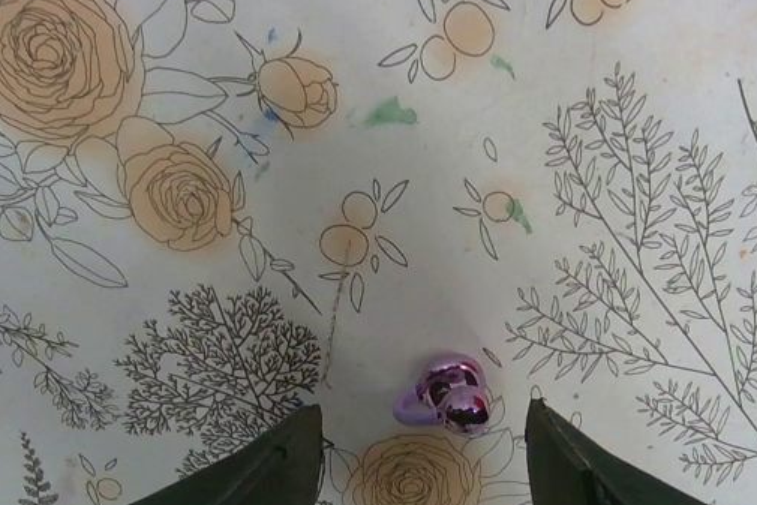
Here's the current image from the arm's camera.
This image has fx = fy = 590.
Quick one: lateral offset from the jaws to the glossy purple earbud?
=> For the glossy purple earbud: 6 millimetres to the right.
